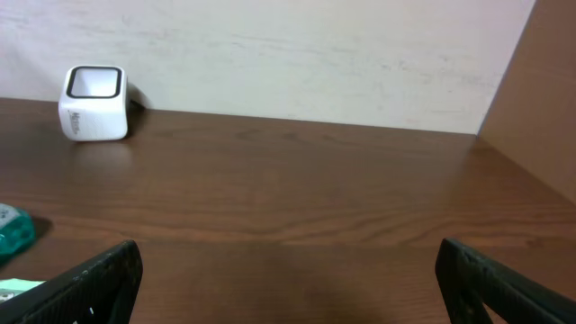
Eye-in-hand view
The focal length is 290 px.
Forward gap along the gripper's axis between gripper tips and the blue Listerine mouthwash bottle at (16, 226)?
14.1 cm
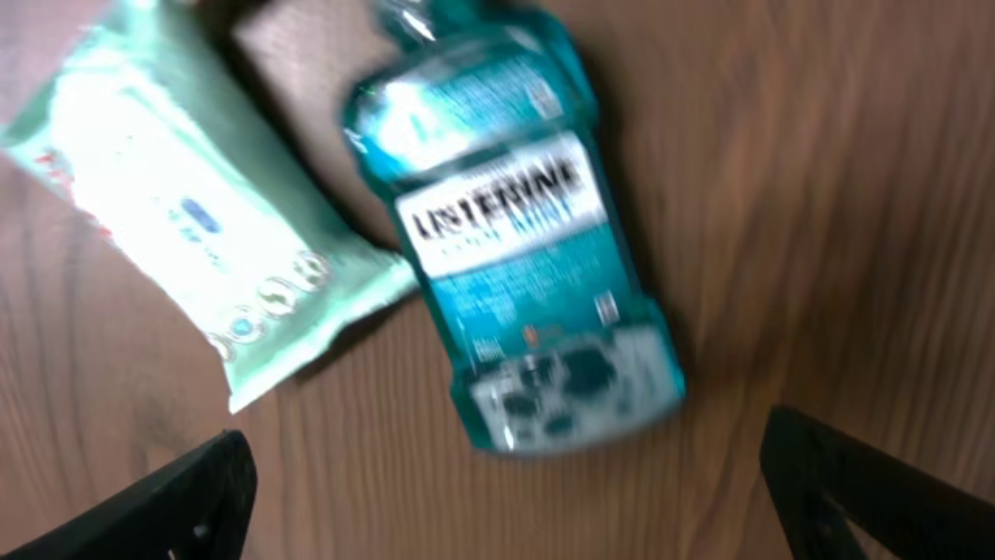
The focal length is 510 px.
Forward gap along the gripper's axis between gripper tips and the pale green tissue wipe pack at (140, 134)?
8.5 cm
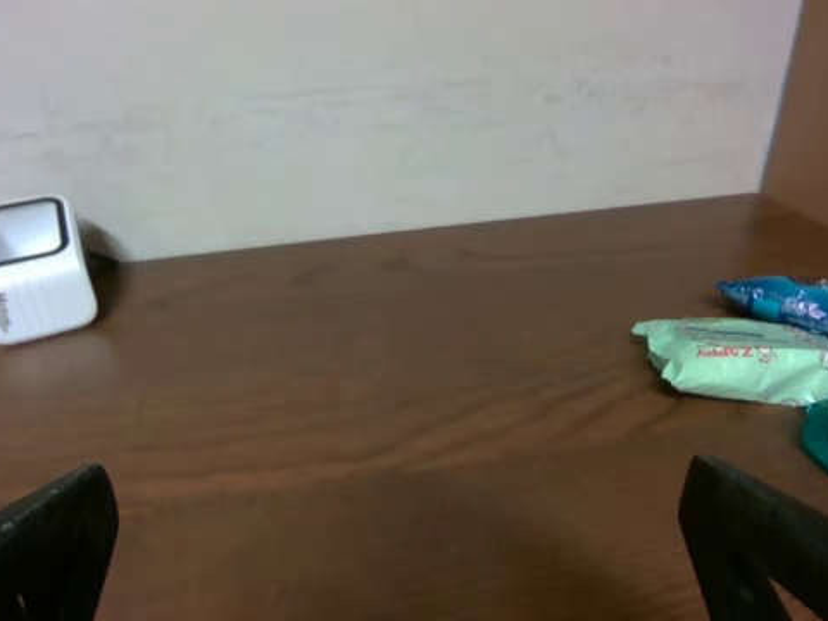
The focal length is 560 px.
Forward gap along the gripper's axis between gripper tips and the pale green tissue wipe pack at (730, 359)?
23.7 cm
